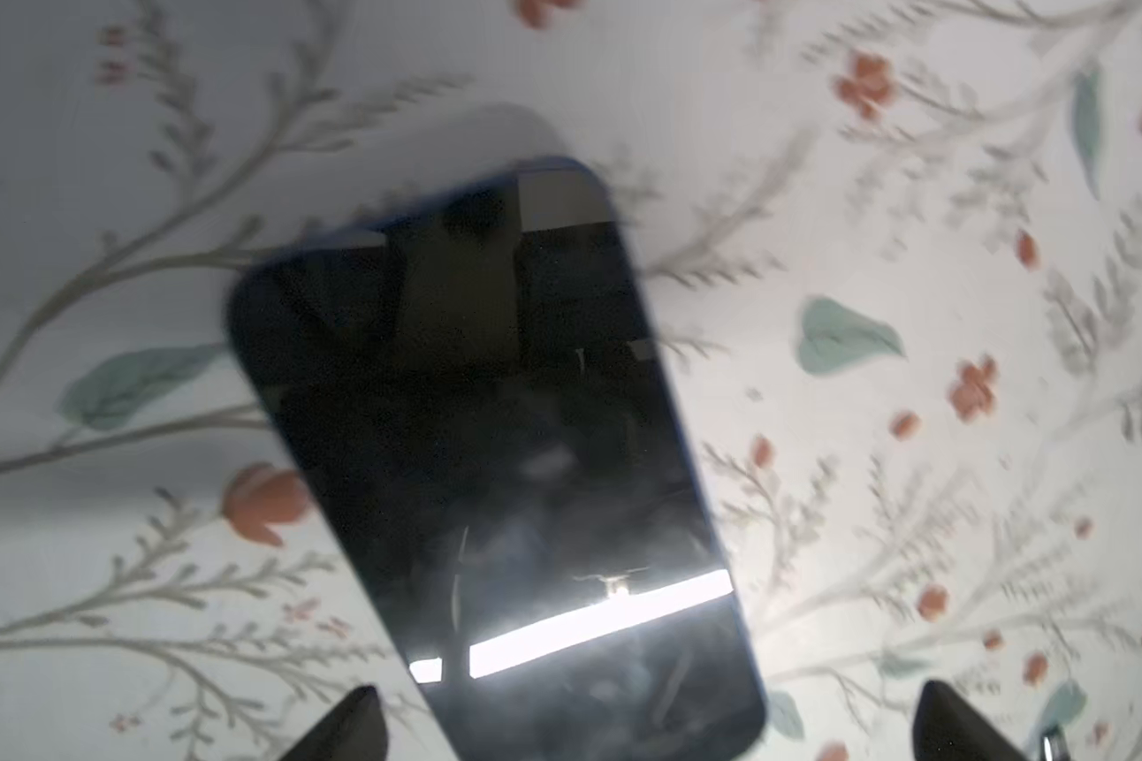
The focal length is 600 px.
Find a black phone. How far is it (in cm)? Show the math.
Pixel: (448, 356)
Endpoints: (361, 580), (688, 450)
Apparent size = sqrt((688 - 361)^2 + (580 - 450)^2) = 352 px
Physical size: about 7.6 cm
Depth = focal length * physical size / apparent size = 600 * 7.6 / 352 = 13.0 cm
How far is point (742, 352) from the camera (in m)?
0.144
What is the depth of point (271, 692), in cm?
12.7
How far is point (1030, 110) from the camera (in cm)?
15.4
